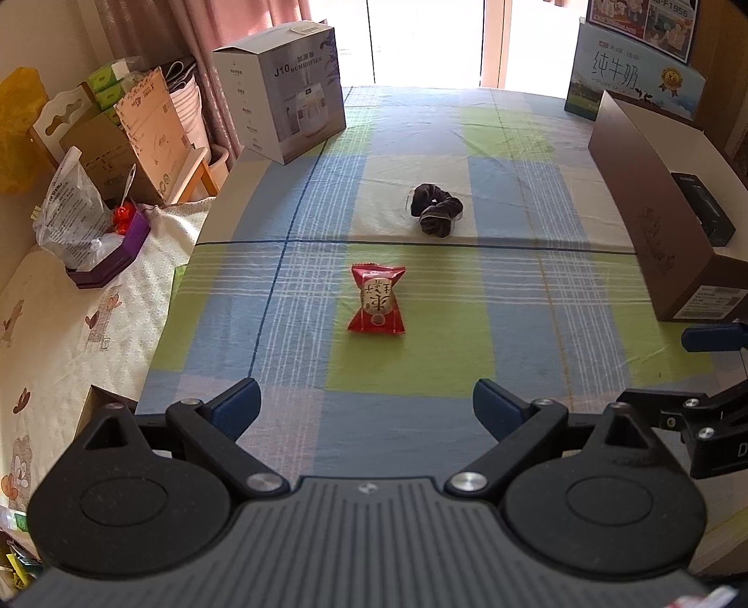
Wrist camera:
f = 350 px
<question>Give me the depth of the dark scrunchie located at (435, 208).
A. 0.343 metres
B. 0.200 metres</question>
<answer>A. 0.343 metres</answer>
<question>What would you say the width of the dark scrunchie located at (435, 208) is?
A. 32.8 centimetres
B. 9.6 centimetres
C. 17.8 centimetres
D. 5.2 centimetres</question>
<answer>D. 5.2 centimetres</answer>
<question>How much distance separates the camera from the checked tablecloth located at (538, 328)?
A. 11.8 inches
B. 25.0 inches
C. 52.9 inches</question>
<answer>A. 11.8 inches</answer>
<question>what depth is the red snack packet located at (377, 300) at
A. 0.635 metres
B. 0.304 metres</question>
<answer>B. 0.304 metres</answer>
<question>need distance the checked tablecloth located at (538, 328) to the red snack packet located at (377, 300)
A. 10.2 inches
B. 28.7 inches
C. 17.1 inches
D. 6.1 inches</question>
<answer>D. 6.1 inches</answer>
